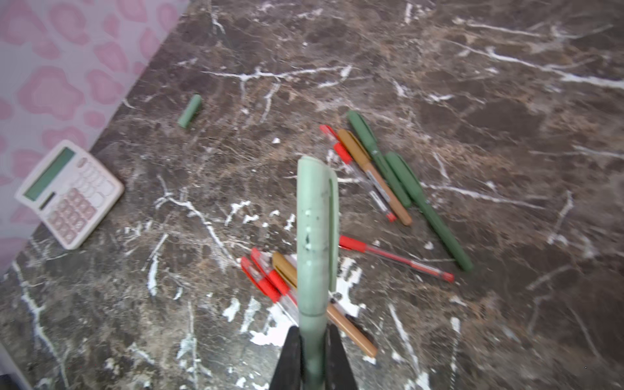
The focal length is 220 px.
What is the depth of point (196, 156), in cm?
34.7
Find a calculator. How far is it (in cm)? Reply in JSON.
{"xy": [68, 192], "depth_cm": 35.9}
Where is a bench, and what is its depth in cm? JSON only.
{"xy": [472, 67], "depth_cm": 28.1}
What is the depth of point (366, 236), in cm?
24.8
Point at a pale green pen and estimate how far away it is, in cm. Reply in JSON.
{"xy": [315, 269], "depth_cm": 8.5}
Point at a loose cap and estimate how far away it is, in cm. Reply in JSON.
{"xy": [189, 111], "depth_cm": 36.9}
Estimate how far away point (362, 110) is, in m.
0.30
